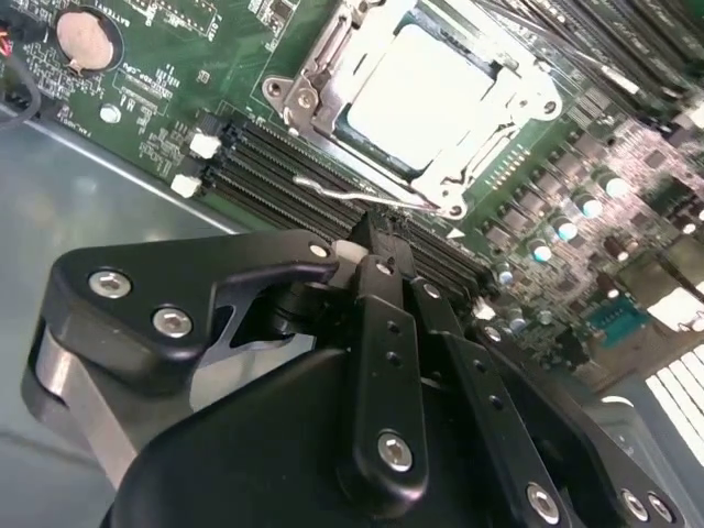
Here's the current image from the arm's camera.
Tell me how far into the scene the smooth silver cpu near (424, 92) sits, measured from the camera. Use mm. About 163 millimeters.
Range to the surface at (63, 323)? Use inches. Its depth is about 2.6 inches.
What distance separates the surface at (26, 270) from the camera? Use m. 0.219 meters or so.
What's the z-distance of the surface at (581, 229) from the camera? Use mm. I'd estimate 202 millimeters.
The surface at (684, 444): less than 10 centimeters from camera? No
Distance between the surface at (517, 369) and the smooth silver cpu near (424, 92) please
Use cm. The distance is about 10.7 centimeters.
